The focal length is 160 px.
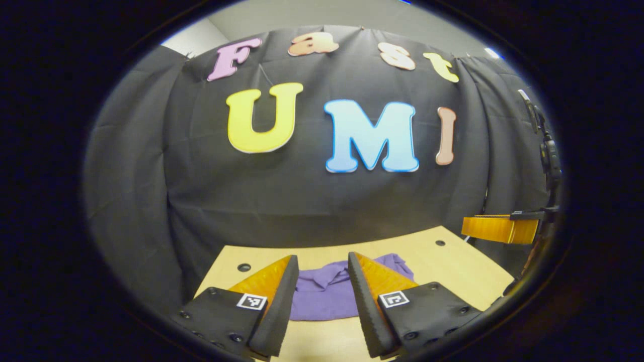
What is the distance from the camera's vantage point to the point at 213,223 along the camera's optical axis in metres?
0.692

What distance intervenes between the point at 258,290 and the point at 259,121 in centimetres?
68.9

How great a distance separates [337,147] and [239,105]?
1.611 feet

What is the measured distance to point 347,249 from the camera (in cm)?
68.4

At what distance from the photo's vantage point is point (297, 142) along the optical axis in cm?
62.6

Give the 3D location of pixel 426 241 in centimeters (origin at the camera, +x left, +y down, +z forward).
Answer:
(-53.2, 32.8, 64.3)

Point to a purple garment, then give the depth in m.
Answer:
[327,294], 0.402 m

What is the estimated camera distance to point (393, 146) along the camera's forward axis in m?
0.622

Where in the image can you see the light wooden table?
(448,266)

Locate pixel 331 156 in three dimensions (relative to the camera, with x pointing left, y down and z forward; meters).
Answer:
(-0.037, -0.127, 0.641)

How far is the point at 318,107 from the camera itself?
1.985 ft

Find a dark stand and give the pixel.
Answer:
(548, 156)

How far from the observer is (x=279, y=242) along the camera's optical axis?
721 millimetres

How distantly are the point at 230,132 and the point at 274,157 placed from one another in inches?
9.95

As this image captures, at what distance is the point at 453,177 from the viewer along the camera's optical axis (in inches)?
26.72

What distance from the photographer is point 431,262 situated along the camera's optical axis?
48.5cm

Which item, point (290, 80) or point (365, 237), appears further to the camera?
point (365, 237)

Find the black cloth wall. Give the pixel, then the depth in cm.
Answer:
(322,201), 68.0 cm

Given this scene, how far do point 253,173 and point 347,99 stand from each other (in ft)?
1.783

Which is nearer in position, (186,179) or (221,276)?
(221,276)
